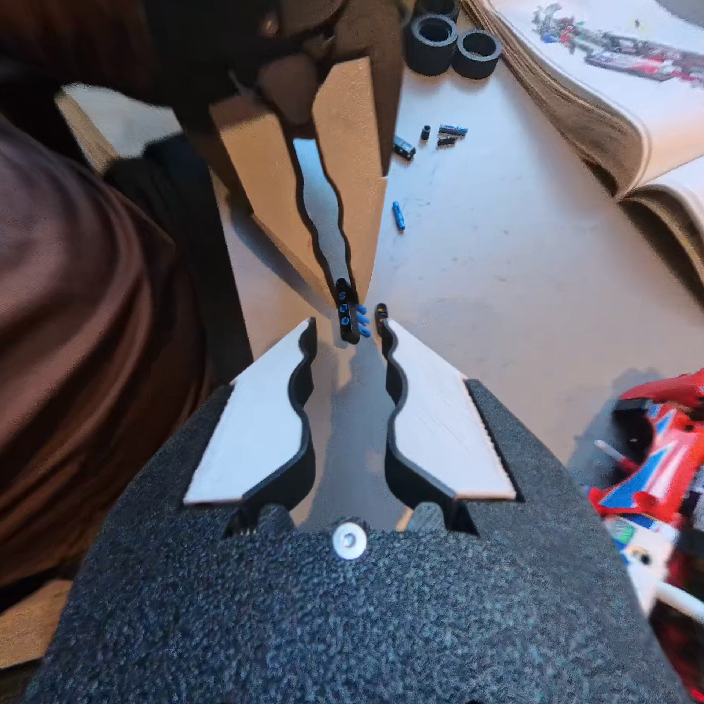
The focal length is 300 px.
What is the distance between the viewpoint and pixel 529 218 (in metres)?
0.240

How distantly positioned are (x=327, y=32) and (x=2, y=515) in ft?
0.950

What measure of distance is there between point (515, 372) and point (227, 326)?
252 mm

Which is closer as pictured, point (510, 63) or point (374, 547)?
point (374, 547)

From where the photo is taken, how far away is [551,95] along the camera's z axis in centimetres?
25.8

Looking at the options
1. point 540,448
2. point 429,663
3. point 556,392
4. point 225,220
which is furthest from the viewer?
point 225,220

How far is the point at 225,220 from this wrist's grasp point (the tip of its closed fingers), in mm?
149

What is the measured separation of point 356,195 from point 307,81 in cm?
5.3

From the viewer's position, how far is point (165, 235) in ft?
0.990

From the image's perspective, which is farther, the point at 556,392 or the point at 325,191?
the point at 325,191

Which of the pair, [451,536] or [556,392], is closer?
[451,536]

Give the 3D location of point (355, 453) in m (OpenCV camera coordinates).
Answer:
(0.002, 0.064, 0.187)

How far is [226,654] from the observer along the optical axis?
4.0cm

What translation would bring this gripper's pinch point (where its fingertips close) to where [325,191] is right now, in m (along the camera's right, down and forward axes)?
(-0.021, -0.114, 0.084)

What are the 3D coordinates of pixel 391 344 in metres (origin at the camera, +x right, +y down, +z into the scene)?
(0.017, -0.003, 0.127)

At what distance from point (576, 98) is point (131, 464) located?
463 mm

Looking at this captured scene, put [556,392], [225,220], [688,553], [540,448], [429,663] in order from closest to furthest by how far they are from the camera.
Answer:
1. [429,663]
2. [540,448]
3. [688,553]
4. [556,392]
5. [225,220]

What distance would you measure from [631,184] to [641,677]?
1.034ft

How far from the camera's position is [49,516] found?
0.194m

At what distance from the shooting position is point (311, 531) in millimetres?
179

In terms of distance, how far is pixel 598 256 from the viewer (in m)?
0.233

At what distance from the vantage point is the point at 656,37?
0.918ft

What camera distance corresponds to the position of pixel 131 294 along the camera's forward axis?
0.685 feet

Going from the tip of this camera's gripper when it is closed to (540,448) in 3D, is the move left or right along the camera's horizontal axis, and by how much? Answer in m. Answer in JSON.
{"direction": "right", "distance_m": 0.047}

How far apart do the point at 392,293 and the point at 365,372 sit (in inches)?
2.46

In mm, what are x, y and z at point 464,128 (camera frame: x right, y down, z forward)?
(99, -198, 261)

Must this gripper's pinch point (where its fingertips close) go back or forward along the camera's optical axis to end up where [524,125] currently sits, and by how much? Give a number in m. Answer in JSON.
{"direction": "forward", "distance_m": 0.112}
